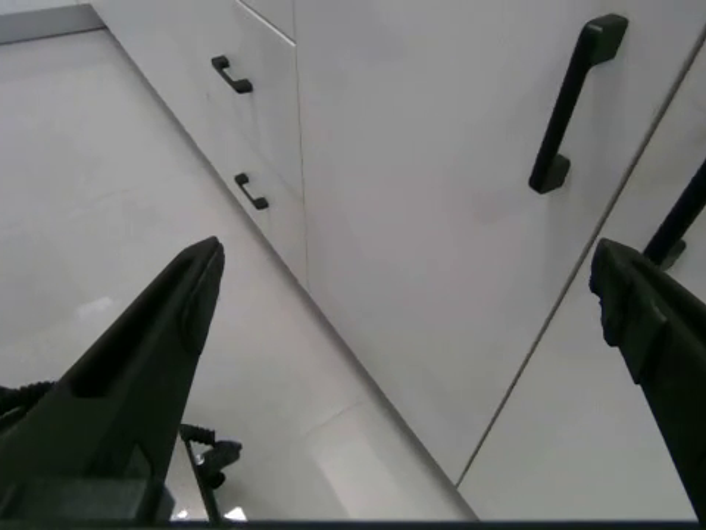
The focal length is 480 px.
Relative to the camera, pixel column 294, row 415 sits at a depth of 82 centimetres.
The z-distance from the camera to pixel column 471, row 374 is 48 centimetres.
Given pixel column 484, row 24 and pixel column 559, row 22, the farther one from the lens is pixel column 484, row 24.
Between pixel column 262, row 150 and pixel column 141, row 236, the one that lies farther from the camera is pixel column 141, row 236.
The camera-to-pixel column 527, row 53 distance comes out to 28 centimetres.
